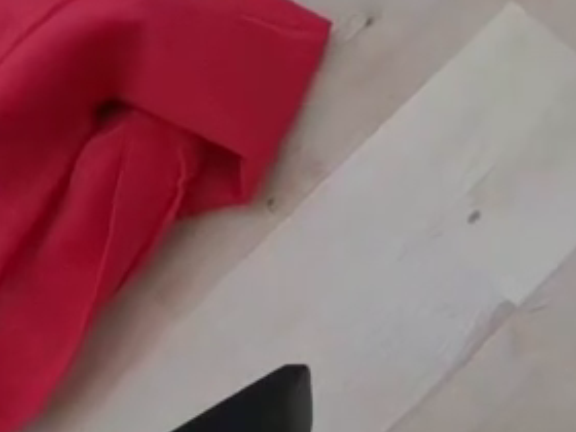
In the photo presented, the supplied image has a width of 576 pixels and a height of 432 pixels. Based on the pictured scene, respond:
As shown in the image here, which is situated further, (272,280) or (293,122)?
(293,122)

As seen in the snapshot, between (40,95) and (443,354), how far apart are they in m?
0.176

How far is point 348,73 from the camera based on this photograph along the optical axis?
0.968 feet

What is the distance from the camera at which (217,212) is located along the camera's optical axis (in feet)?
0.955

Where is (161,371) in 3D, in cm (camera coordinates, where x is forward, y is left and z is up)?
(27.5, 4.9, -6.2)

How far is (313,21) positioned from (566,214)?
0.445ft

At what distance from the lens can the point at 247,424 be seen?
82 mm

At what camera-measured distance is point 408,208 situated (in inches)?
10.53

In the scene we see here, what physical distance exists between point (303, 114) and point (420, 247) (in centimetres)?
7.9

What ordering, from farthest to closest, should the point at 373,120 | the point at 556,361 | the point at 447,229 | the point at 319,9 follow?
the point at 319,9, the point at 373,120, the point at 447,229, the point at 556,361

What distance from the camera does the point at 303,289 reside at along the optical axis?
270 mm

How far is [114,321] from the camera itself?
0.289m

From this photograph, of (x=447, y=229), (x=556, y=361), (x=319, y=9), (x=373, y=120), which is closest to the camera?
(x=556, y=361)

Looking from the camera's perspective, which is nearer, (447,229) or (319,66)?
(447,229)

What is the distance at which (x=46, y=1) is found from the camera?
28.1cm

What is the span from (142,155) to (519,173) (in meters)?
0.145

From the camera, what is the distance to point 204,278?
11.15 inches

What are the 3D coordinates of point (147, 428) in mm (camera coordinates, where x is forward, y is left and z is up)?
(270, 54, -83)

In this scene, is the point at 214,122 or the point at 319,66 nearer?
the point at 214,122

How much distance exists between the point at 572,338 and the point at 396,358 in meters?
0.068

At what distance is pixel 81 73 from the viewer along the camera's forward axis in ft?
0.884

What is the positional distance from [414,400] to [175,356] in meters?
0.097

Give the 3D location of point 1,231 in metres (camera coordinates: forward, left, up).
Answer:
(0.285, 0.108, -0.007)
